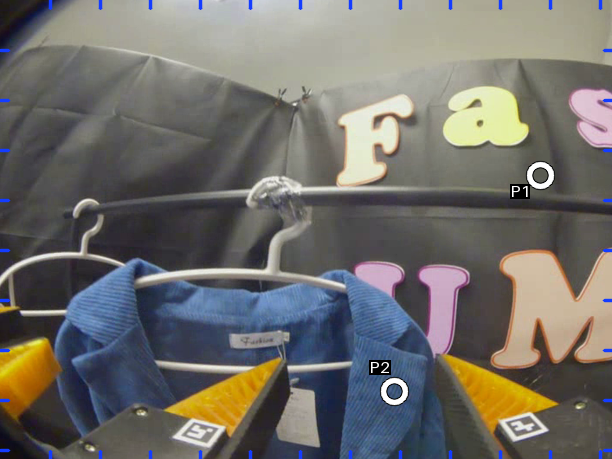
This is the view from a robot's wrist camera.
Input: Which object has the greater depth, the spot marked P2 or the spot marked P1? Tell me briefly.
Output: The spot marked P1, I'd say.
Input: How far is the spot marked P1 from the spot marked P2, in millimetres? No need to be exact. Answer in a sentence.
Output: It's about 621 mm.
